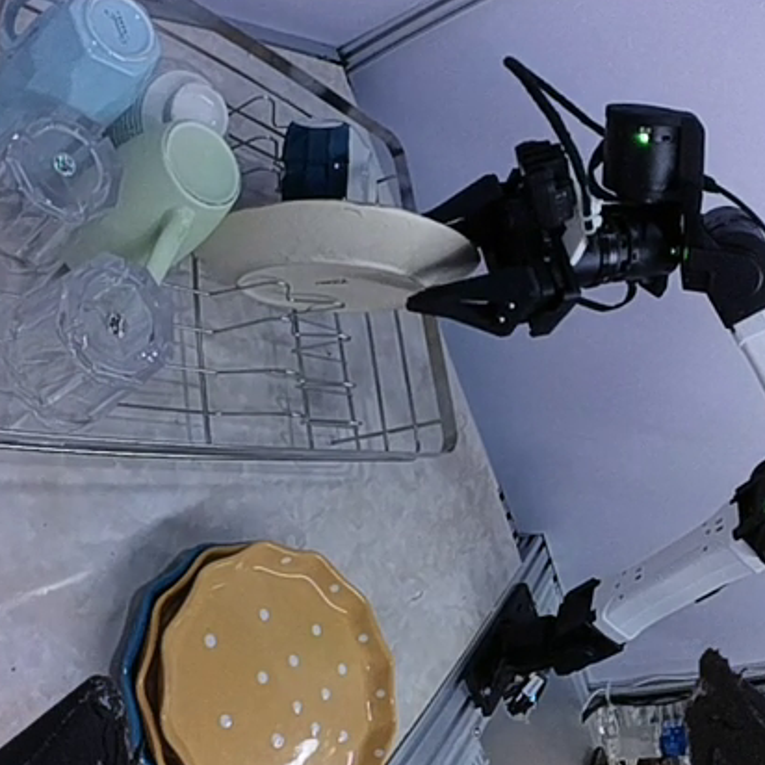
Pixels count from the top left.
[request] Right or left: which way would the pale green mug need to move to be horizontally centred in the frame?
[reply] right
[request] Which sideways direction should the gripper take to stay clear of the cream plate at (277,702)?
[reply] right
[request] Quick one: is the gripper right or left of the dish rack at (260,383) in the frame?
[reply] right
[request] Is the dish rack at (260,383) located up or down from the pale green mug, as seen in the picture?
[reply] down
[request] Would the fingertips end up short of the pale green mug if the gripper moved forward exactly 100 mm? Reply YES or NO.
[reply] YES
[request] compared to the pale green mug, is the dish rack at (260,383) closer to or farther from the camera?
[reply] farther
